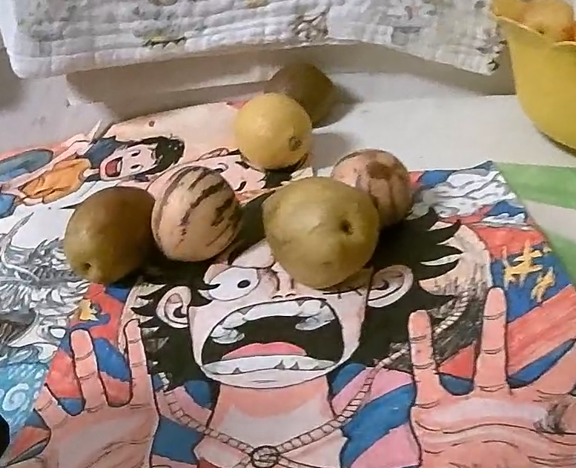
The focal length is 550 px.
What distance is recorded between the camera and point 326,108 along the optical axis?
0.476 m

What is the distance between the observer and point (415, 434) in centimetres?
19.5

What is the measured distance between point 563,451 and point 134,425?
17.1cm

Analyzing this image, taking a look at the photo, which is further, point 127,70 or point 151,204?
point 127,70

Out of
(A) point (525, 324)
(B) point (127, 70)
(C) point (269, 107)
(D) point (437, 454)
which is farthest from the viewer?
(B) point (127, 70)

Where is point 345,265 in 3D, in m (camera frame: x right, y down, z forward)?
(0.027, 0.014, 0.256)

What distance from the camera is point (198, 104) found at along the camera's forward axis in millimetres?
516

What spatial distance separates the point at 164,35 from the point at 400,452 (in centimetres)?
39.5

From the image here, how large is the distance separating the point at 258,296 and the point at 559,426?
0.534 ft

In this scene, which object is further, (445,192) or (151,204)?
(445,192)

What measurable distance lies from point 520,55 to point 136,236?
0.286 meters

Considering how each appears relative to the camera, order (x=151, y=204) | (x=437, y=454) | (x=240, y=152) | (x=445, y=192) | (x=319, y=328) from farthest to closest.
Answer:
(x=240, y=152) > (x=445, y=192) > (x=151, y=204) > (x=319, y=328) > (x=437, y=454)

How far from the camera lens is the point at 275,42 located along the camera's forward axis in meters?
0.462

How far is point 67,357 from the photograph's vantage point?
10.37 inches

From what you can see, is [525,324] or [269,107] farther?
[269,107]

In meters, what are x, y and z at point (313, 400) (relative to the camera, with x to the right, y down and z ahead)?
(0.010, 0.067, 0.217)

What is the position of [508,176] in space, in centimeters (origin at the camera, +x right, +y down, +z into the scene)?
(14.6, -4.3, 35.1)

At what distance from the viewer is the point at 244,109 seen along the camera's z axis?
400mm

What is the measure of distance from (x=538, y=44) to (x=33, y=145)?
1.580 feet

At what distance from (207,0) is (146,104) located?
0.405 feet

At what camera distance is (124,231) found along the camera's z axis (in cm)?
29.9

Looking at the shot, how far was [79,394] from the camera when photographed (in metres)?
0.239

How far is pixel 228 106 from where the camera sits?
51.1 cm
